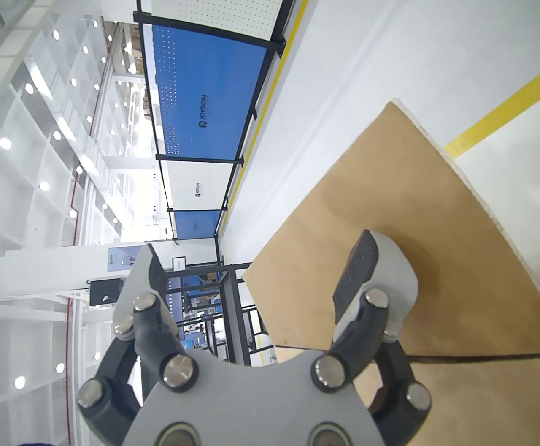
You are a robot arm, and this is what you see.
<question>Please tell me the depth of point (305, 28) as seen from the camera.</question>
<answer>I'd estimate 1.345 metres.</answer>
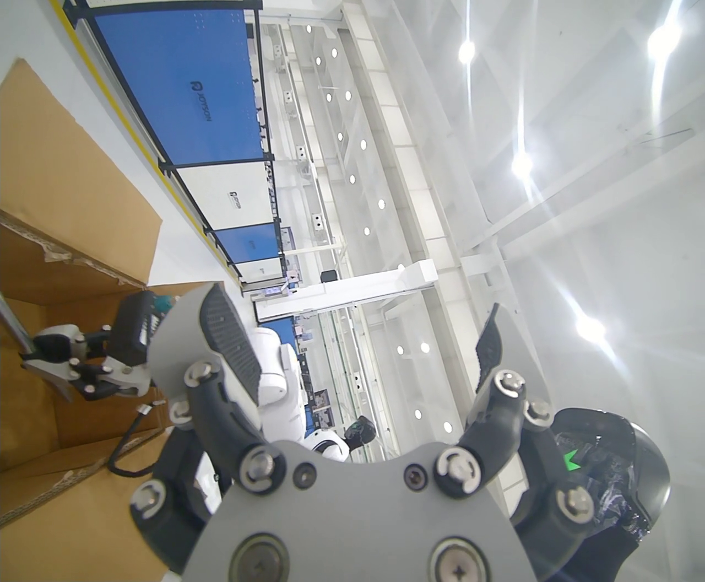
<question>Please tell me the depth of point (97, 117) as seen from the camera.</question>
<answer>I'd estimate 1.537 metres.</answer>
